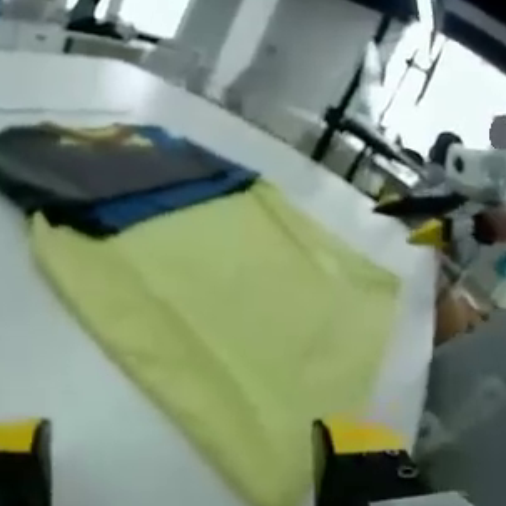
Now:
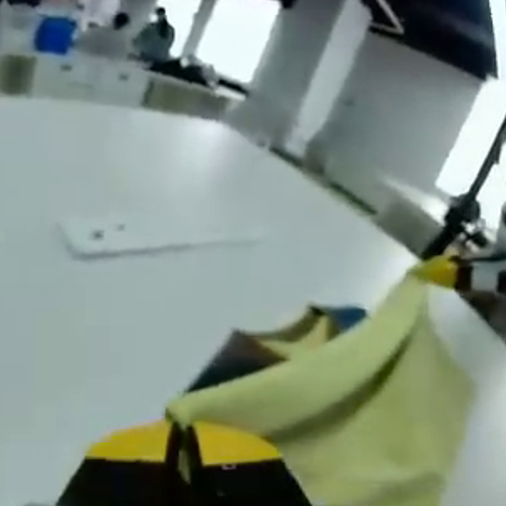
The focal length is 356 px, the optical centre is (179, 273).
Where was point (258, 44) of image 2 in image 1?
[181, 0]
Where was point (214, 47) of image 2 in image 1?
[136, 6]
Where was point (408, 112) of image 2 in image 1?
[329, 55]
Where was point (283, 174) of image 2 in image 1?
[161, 87]
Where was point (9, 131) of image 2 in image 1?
out of view
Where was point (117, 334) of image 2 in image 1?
out of view
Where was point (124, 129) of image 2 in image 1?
[21, 62]
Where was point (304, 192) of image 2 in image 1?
[176, 97]
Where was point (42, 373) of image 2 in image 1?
out of view
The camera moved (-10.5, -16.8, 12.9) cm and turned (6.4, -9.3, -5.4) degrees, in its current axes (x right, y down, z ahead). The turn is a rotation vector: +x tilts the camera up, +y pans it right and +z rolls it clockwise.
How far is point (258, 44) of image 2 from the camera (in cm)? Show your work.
Match in image 1: (181, 0)
Lens distortion: too large to triangulate
Depth: about 418.3 cm
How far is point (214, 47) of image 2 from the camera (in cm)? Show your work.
Match in image 1: (136, 6)
Lens distortion: too large to triangulate
Depth: about 469.6 cm
